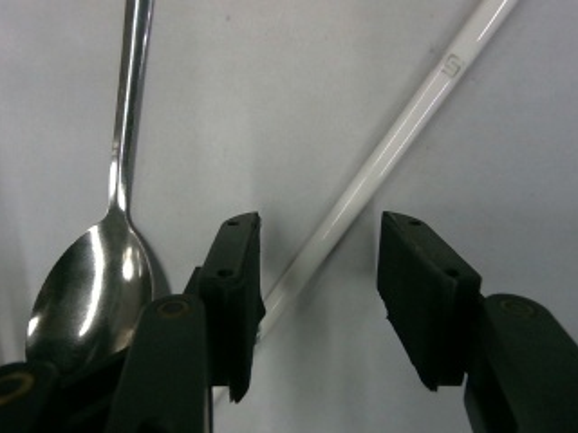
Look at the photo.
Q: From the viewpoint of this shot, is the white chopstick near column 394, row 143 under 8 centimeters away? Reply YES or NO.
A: NO
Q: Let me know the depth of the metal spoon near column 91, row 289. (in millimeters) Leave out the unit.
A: 113
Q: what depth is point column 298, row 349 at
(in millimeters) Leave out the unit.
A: 123
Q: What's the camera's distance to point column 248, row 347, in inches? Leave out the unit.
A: 3.0
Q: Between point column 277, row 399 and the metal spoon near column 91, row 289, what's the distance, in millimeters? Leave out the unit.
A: 67
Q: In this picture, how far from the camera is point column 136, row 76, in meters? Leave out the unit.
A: 0.113
